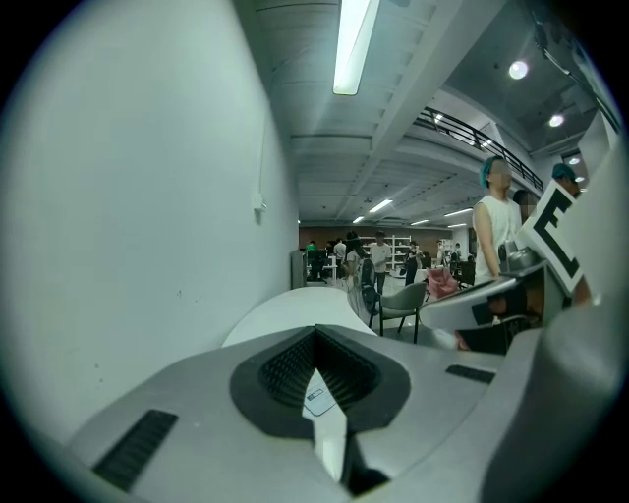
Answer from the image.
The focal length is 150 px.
shallower of pixel x=419, y=215 and pixel x=297, y=320: Pixel x=297, y=320
farther object (pixel x=318, y=240 | pixel x=278, y=271): Pixel x=318, y=240
camera range to pixel x=280, y=226: 1.4 m
pixel x=389, y=192 depth from viewpoint: 3.5 m
camera range to pixel x=231, y=152: 0.5 m
